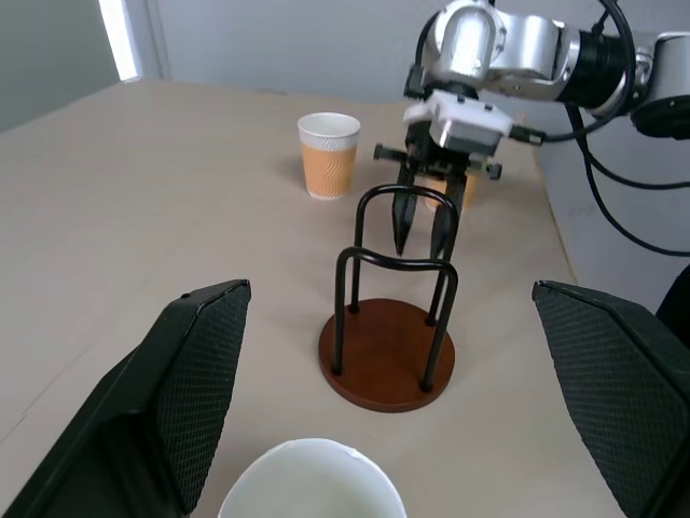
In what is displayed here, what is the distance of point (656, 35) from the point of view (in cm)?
35.6

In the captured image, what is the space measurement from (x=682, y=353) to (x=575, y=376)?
0.023 metres

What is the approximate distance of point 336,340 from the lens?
293mm

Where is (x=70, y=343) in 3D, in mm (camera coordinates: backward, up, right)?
(-330, -66, -216)

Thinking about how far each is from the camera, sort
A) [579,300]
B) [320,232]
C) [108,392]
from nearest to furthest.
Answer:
[108,392] → [579,300] → [320,232]

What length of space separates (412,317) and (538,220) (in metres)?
0.233

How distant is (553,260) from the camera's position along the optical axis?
0.434m

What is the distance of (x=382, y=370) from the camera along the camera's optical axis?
31.2 centimetres

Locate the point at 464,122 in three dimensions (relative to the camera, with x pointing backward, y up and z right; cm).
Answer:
(-29.8, 9.7, 8.4)

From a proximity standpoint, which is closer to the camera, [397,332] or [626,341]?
[626,341]

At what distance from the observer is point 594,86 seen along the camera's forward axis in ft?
1.173

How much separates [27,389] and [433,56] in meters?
0.393

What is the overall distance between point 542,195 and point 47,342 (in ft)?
1.771

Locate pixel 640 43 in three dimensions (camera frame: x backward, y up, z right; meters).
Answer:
(-0.355, 0.184, 0.251)

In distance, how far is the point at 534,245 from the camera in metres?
0.451

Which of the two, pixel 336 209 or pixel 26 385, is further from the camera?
pixel 336 209

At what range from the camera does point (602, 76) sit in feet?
1.155

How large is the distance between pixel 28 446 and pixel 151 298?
0.446ft

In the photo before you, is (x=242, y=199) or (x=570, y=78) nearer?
(x=570, y=78)

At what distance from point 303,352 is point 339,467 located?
150mm

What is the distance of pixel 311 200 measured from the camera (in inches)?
19.51

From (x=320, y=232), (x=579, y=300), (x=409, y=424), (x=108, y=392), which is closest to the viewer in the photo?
(x=108, y=392)

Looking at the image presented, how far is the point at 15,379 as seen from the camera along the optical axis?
1.002ft
